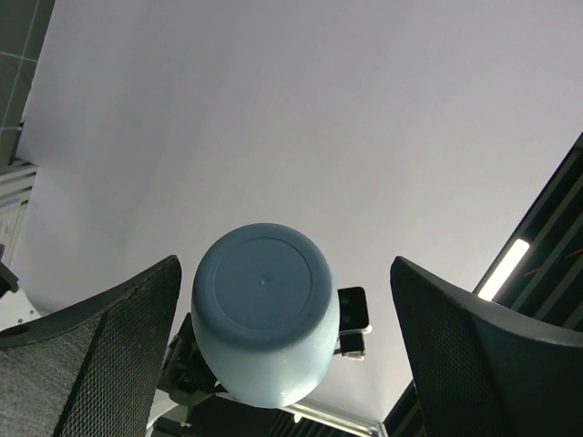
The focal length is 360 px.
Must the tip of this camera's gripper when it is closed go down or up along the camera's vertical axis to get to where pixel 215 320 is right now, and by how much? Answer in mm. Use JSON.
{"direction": "down", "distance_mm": 19}

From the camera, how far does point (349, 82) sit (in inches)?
25.10

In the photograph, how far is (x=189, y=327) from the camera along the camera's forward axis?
1.366 ft

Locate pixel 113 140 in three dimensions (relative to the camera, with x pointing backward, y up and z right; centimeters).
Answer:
(-65.0, 14.6, -32.8)

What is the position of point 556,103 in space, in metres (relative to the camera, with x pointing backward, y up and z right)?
(-0.669, 0.222, 0.499)

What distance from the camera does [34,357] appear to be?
64 mm

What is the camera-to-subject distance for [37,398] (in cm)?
6.5

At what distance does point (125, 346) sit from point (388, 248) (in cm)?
69.7

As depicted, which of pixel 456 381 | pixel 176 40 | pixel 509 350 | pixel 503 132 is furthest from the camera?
pixel 503 132

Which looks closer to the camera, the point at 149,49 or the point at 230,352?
the point at 230,352

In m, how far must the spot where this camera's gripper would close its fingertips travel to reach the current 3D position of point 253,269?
0.015

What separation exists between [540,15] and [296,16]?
42.9 cm

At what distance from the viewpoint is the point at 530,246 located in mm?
2280

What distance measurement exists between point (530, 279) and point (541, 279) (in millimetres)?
62

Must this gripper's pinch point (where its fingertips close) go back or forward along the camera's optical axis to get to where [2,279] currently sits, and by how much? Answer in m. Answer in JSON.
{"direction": "forward", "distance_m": 0.247}

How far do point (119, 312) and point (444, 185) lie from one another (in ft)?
2.343

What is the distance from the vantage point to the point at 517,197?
727 mm

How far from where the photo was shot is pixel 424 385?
0.372ft

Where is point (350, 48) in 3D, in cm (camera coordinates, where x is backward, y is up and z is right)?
(-62.0, 30.0, 10.1)

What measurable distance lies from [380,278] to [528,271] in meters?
1.947

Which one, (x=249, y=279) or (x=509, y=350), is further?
(x=249, y=279)

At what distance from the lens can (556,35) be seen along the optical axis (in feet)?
2.073

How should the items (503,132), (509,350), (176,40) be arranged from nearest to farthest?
(509,350) → (176,40) → (503,132)

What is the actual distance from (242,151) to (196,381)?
0.421 m

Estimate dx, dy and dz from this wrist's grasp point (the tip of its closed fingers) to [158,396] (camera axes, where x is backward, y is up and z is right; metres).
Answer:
(-0.296, -0.203, -0.164)

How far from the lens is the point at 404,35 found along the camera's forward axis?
617 millimetres

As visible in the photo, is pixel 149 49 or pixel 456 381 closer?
pixel 456 381
